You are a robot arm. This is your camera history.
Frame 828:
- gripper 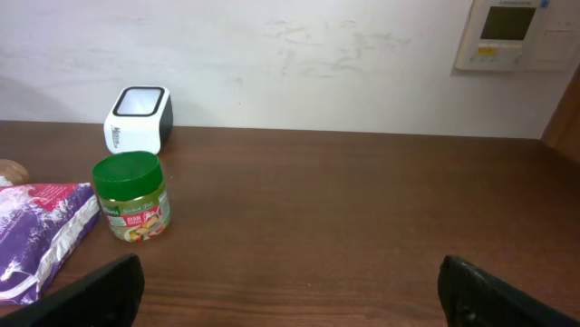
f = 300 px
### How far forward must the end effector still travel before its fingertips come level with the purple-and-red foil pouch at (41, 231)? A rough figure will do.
15 cm

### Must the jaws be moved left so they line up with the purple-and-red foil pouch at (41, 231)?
Yep

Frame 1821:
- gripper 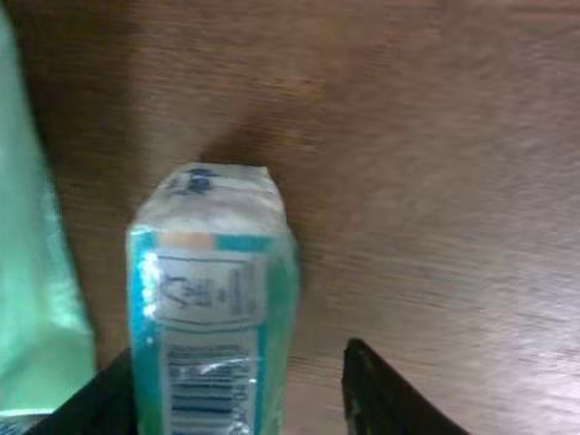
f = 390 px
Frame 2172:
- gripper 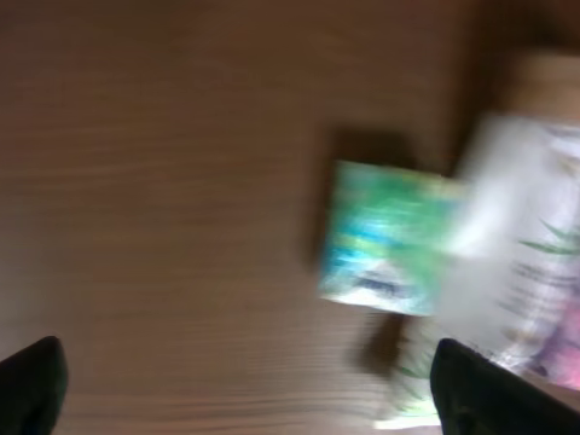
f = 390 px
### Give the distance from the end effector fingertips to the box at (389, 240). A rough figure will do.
13 cm

